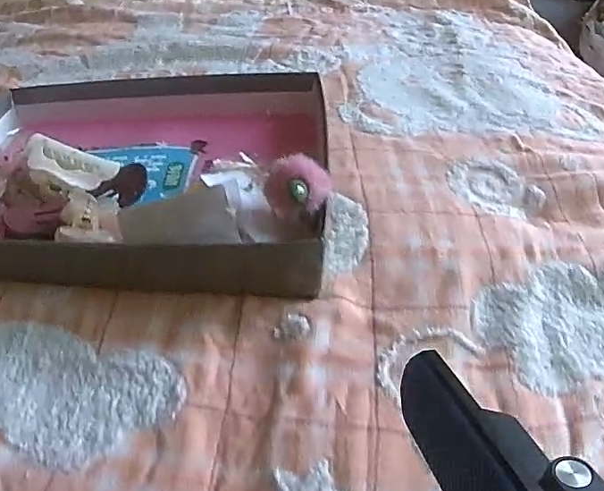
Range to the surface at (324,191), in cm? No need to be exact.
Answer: 31
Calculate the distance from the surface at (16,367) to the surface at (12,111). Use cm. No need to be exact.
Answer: 30
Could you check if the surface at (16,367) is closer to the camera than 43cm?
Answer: yes
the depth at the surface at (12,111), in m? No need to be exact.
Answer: 0.46
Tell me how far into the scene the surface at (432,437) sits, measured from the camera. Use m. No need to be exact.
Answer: 0.10
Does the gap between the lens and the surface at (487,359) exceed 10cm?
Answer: yes
